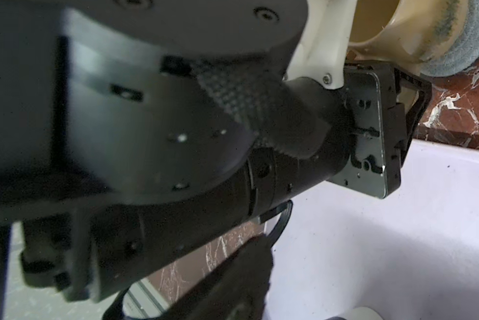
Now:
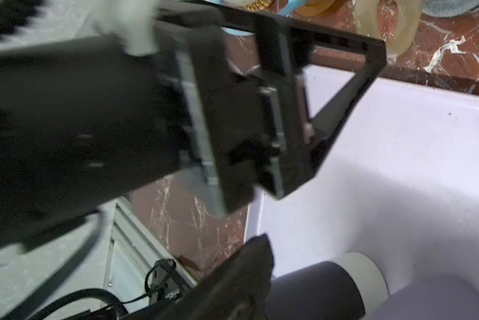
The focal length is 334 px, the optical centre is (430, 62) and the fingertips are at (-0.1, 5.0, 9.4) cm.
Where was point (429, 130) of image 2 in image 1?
[430, 182]
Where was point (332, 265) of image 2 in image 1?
out of view
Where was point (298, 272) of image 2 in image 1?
out of view
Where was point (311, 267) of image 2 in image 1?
out of view
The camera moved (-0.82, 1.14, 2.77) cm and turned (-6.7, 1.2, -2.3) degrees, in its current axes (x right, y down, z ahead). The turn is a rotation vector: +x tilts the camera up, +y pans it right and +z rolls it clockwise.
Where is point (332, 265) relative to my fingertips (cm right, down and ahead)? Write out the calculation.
In image 1: out of view, so can't triangulate
Depth by eye ≈ 26.4 cm
Right of the camera ≈ -7.7 cm
Down from the camera ≈ 15.0 cm
From the fingertips = (right, down, depth) - fingertips = (-7.7, 15.0, 26.4) - (-0.1, 5.0, 9.4) = (-7.6, 10.0, 17.0) cm
Would the fingertips close on that exact spot? no
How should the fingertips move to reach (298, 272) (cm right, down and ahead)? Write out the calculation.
In image 1: out of view, so can't triangulate
Depth by eye ≈ 24.8 cm
Right of the camera ≈ -9.8 cm
Down from the camera ≈ 14.6 cm
From the fingertips = (right, down, depth) - fingertips = (-9.8, 14.6, 24.8) - (-0.1, 5.0, 9.4) = (-9.7, 9.6, 15.4) cm
Would the fingertips close on that exact spot? no
